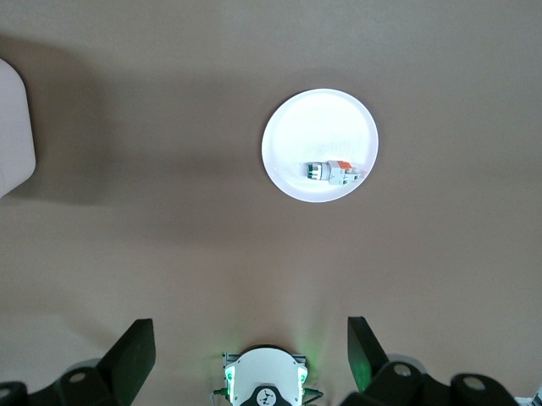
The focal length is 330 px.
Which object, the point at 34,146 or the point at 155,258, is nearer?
the point at 34,146

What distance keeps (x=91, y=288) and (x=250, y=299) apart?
12.55 inches

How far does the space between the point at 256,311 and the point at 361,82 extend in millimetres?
480

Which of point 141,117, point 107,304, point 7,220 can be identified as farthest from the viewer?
point 107,304

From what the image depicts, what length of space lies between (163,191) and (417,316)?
0.577 metres

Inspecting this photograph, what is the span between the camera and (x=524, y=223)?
602mm

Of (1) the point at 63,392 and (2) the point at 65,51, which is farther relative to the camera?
(2) the point at 65,51

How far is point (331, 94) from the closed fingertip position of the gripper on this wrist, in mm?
410

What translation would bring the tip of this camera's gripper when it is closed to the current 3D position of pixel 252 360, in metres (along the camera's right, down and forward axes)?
(-0.032, 0.278, 0.541)

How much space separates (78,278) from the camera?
0.639 m

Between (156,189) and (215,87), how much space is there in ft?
0.657

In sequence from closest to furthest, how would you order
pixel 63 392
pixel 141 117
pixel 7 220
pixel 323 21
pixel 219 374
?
pixel 63 392, pixel 323 21, pixel 141 117, pixel 7 220, pixel 219 374

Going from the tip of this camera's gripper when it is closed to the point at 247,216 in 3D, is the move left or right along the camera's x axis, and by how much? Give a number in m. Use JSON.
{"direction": "left", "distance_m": 0.034}

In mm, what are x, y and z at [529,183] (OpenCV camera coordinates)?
(450, -37, 568)

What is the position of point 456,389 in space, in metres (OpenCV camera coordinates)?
(0.053, 0.054, 0.094)

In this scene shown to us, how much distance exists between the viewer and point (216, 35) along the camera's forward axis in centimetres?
46.2

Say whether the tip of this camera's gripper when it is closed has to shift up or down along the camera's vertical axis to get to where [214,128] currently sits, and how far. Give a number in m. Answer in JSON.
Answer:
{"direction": "up", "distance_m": 0.181}

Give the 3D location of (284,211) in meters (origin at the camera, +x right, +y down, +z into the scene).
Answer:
(0.022, 0.013, 0.584)

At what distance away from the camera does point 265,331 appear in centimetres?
70.6

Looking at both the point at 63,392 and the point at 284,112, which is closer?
the point at 63,392

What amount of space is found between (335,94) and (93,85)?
0.364 metres

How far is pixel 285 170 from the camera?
54.4 centimetres

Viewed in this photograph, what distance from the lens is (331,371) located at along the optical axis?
2.515 feet

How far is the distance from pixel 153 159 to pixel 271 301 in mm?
360

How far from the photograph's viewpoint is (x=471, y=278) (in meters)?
0.656

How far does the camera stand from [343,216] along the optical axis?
590 mm

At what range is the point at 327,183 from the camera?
0.548 metres
